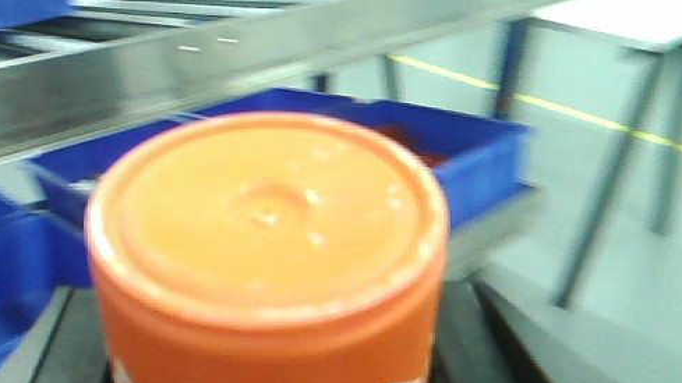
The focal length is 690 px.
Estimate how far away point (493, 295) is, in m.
0.11
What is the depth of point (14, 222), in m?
1.51
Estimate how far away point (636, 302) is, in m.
2.70
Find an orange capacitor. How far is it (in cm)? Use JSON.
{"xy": [269, 307], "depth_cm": 7.5}
